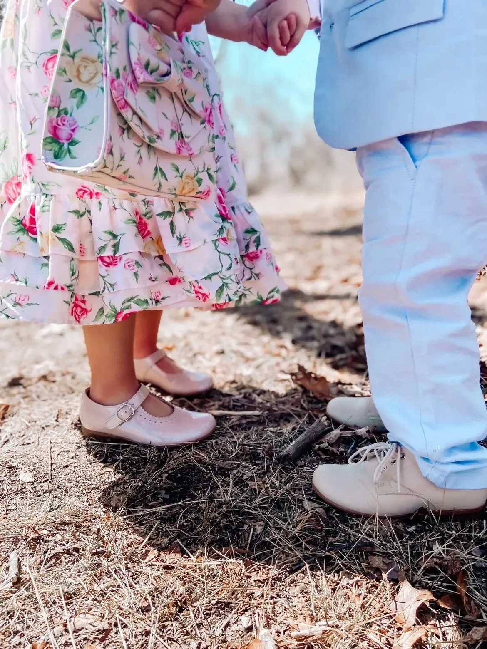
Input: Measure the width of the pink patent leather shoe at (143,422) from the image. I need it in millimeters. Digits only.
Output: 66
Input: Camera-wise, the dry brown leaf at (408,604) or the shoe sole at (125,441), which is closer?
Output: dry brown leaf
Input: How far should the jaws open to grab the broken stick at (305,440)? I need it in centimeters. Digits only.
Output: 1.8
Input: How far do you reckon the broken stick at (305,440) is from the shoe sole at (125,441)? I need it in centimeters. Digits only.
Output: 21.4
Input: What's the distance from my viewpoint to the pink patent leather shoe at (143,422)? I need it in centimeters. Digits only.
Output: 95.4
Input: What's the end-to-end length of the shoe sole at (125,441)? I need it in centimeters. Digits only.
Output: 15.3
